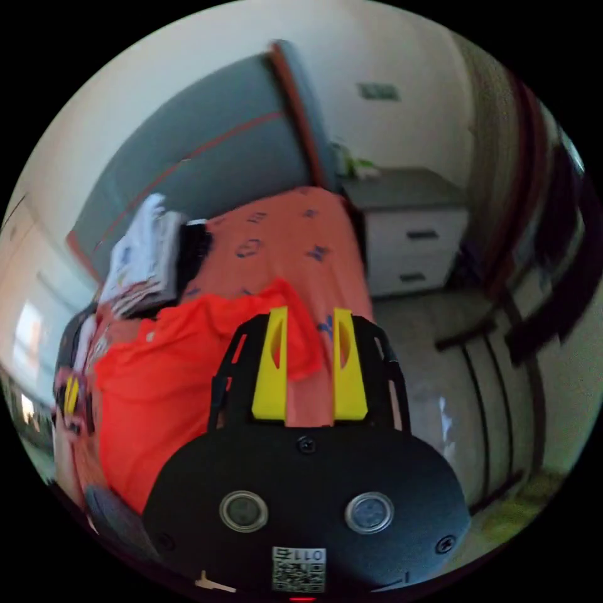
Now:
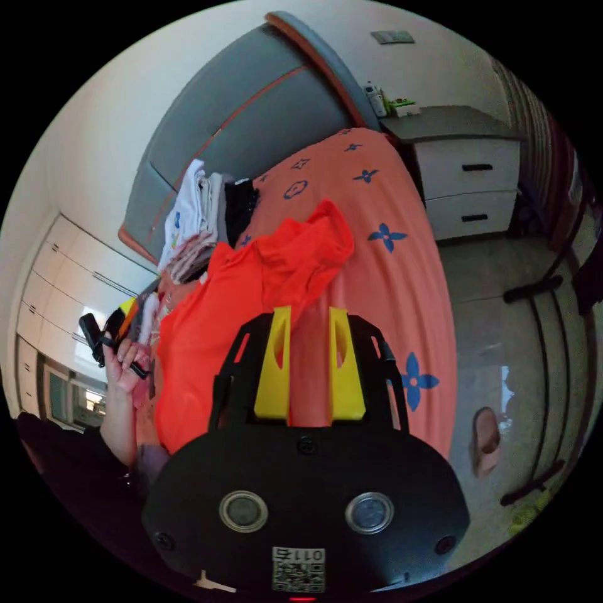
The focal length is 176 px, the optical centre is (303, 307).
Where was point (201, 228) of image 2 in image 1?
[150, 274]
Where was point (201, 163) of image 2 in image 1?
[160, 199]
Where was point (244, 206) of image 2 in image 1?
[195, 252]
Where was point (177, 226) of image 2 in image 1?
[125, 261]
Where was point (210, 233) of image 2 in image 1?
[158, 280]
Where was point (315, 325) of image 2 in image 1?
hidden
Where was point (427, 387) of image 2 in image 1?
hidden
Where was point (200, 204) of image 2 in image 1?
[152, 245]
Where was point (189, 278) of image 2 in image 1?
[132, 315]
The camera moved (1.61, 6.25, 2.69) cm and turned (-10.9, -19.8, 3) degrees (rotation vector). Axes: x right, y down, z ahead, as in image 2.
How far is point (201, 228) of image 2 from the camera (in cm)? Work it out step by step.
Same point in image 1: (150, 274)
Lens distortion: too large to triangulate
Depth by eye ≈ 35.8 cm
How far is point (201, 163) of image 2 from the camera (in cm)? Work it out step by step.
Same point in image 1: (160, 199)
Lens distortion: too large to triangulate
Depth by eye ≈ 34.1 cm
